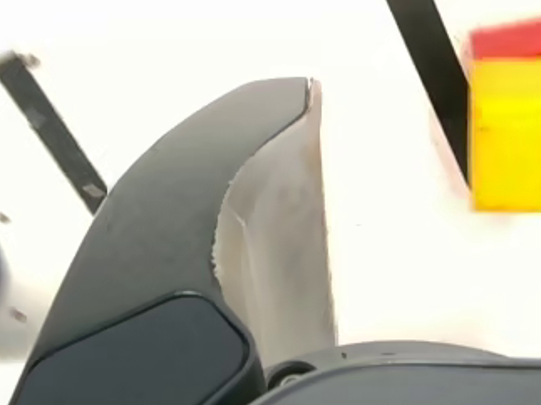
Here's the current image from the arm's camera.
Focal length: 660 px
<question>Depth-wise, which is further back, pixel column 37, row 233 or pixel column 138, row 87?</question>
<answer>Pixel column 37, row 233</answer>
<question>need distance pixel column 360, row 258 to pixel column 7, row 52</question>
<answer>20.0 centimeters</answer>
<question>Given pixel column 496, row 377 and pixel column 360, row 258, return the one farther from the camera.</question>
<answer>Pixel column 360, row 258</answer>
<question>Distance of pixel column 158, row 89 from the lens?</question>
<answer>31.0 centimeters</answer>
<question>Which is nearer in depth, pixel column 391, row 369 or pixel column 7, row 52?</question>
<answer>Pixel column 391, row 369</answer>
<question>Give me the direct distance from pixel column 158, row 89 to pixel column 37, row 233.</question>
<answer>12.1 centimeters</answer>
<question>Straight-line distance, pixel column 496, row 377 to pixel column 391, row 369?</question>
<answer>1.0 centimeters</answer>
